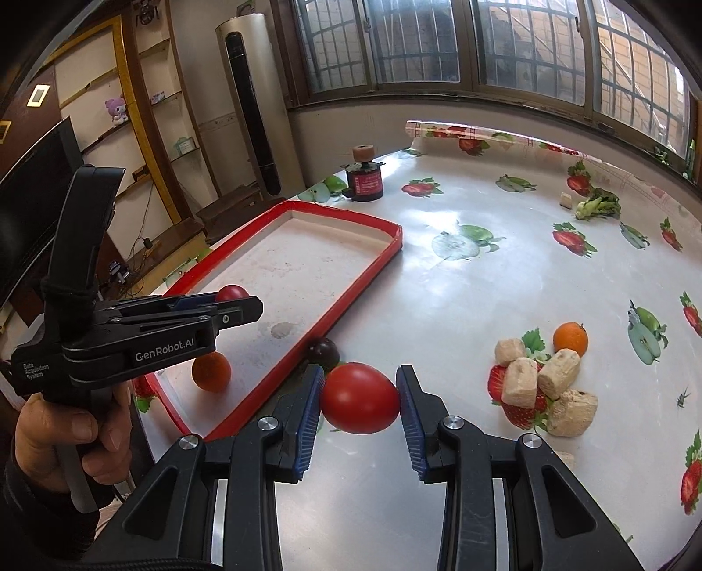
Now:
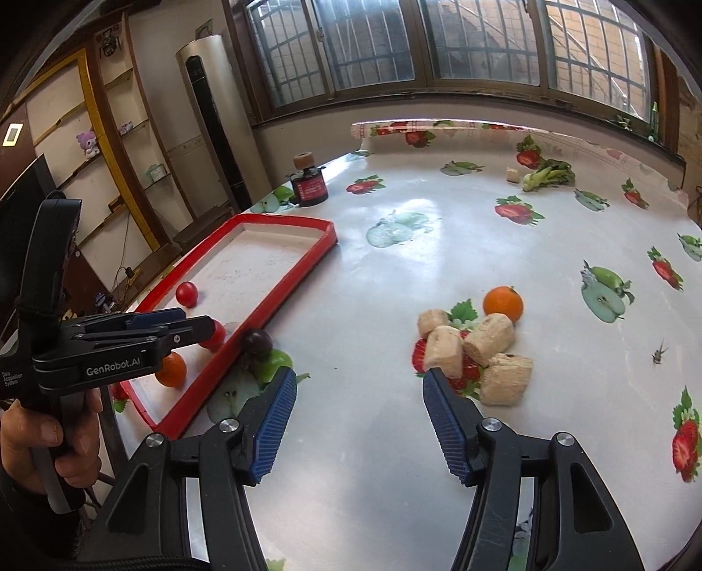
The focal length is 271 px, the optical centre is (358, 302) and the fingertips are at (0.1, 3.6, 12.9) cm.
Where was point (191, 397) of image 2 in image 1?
[243, 409]
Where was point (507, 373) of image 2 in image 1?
[579, 410]
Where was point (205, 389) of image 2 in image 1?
[259, 399]
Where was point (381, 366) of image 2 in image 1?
[455, 390]
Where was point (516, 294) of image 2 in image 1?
[584, 332]
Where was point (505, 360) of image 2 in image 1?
[578, 397]
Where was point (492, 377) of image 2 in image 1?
[566, 412]
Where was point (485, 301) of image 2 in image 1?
[556, 335]
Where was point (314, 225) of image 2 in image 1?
[377, 226]
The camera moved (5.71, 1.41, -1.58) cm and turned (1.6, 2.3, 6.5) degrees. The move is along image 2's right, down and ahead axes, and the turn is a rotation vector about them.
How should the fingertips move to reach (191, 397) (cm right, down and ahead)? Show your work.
In image 1: (243, 409)
Lens distortion: too large to triangulate
Depth by eye: about 18.4 cm
Right of the camera: about -13.9 cm
Down from the camera: about 7.9 cm
From the fingertips = (right, down, depth) - fingertips = (-13.9, 7.9, 18.4) - (0.1, 3.6, 12.9) = (-14.0, 4.3, 5.5) cm
Between the fingers? no
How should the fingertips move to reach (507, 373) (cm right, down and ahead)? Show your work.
In image 1: (579, 410)
Lens distortion: too large to triangulate
Depth by eye: about 14.5 cm
Right of the camera: about 9.2 cm
Down from the camera: about 4.4 cm
From the fingertips = (right, down, depth) - fingertips = (9.2, 4.4, 14.5) - (0.1, 3.6, 12.9) = (9.1, 0.8, 1.6) cm
Between the fingers? no
